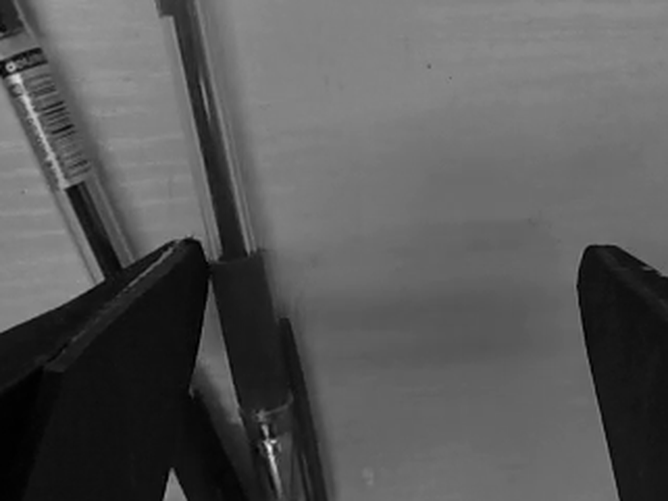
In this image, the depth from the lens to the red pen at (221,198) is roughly 6.2 inches.
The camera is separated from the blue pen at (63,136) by 6.1 inches.
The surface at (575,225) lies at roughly 6.4 inches from the camera.
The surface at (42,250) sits 6.3 inches from the camera.
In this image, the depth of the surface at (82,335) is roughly 4.1 inches.
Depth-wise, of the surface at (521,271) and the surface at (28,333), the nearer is the surface at (28,333).
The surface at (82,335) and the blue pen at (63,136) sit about 2.5 inches from each other.
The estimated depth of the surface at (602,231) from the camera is 6.4 inches.
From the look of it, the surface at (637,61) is 6.1 inches from the camera.
